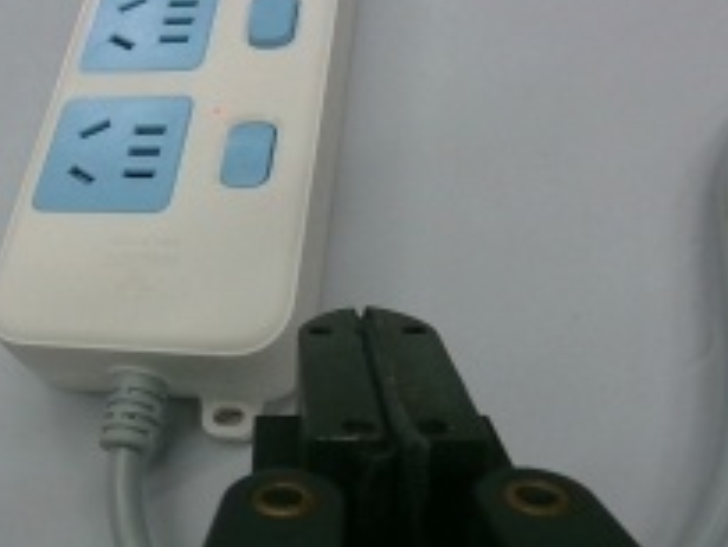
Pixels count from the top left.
From the white power strip at (182, 140) to the spot at (555, 250) it is 9.2 centimetres.
The 3D distance between the spot at (264, 190) and the spot at (246, 300) comes to 2.7 centimetres.
The distance between the lens and the white power strip at (182, 140) is 17.9 centimetres.
Measured from the camera, the farther of the spot at (136, 246) and the spot at (555, 250) is the spot at (555, 250).
